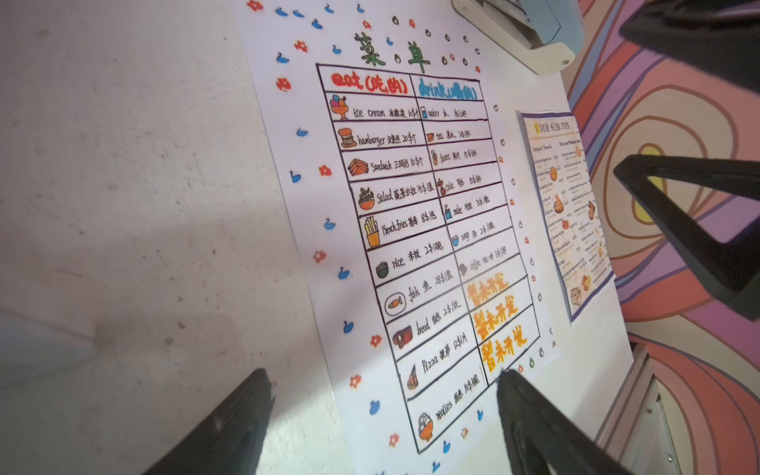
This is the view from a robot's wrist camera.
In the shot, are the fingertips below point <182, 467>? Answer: No.
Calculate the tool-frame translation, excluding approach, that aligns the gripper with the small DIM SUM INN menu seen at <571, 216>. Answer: It's 21.6 centimetres to the right and 3.2 centimetres down.
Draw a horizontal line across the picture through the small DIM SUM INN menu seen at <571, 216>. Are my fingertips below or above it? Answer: In the picture, the fingertips are below the small DIM SUM INN menu seen at <571, 216>.
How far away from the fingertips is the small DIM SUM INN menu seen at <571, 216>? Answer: 30.7 centimetres from the fingertips.
